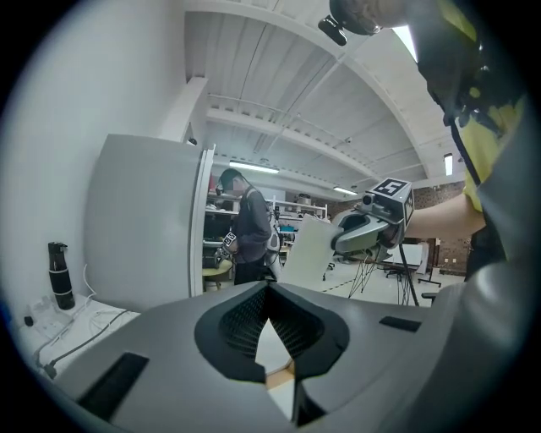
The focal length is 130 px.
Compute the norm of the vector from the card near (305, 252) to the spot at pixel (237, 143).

295 cm

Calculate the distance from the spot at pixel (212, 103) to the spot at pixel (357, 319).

244 cm

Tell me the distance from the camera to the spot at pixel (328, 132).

192 cm

